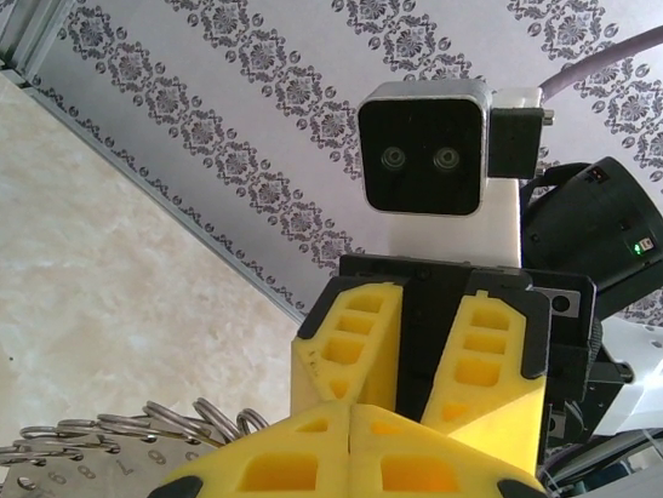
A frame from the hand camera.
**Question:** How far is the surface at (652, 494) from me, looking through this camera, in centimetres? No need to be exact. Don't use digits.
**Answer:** Thirty-nine centimetres

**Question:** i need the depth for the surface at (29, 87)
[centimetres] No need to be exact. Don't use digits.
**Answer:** Sixty-one centimetres

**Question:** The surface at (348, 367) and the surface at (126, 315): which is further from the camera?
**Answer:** The surface at (126, 315)

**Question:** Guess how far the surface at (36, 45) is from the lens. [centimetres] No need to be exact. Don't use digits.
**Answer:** Sixty-two centimetres

